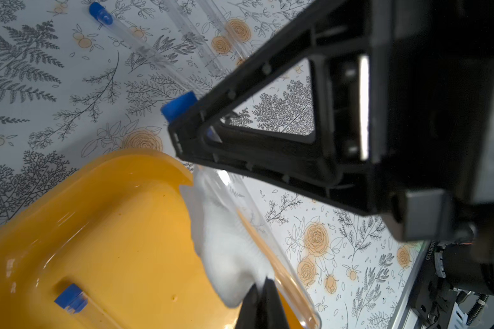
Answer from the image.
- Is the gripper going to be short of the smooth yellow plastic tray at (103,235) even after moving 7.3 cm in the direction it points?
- Yes
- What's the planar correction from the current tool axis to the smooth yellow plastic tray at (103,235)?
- 14.6 cm to the left, 5.8 cm down
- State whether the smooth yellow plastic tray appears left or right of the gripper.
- Left
